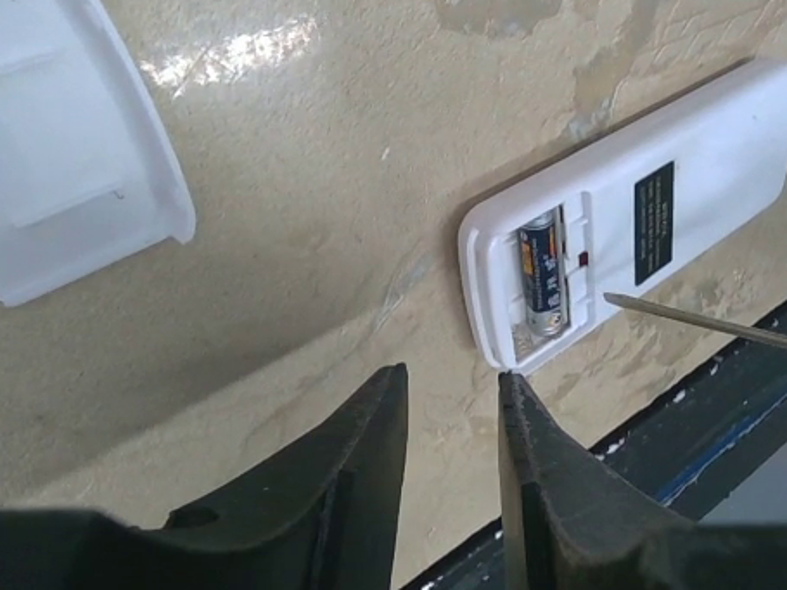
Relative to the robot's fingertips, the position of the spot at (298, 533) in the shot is lower.
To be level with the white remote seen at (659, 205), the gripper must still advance 6 cm.
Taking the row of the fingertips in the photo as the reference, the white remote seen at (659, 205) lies above it.
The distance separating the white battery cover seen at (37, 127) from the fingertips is 9 cm.
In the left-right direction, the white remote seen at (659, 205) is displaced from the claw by 6 cm right.
